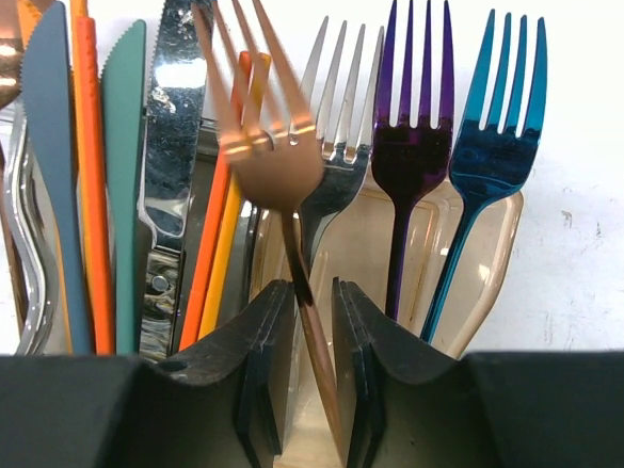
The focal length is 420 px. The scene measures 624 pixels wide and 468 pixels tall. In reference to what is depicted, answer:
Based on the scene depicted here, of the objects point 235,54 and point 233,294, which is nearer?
point 235,54

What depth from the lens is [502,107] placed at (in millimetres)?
127

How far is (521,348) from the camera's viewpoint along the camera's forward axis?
0.660ft

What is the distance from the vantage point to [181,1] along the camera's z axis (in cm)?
11.7

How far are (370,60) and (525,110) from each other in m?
0.051

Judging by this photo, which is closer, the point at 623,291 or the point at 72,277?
the point at 72,277

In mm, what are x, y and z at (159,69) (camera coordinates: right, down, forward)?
(-46, -49, 125)

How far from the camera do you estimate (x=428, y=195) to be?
0.643 ft

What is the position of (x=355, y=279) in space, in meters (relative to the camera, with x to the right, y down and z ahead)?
(0.021, 0.022, 0.200)

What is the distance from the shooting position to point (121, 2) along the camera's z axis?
0.637ft

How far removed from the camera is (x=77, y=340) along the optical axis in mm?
168

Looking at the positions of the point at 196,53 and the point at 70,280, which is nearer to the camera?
the point at 196,53

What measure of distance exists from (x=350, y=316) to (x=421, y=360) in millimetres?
31

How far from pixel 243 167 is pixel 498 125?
7.8 cm

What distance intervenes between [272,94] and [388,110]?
0.118 feet

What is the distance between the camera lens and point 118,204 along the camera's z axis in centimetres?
14.3

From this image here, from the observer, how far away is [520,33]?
0.130 metres

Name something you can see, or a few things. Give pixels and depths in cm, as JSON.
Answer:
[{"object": "fork", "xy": [278, 151], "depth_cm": 12.2}]
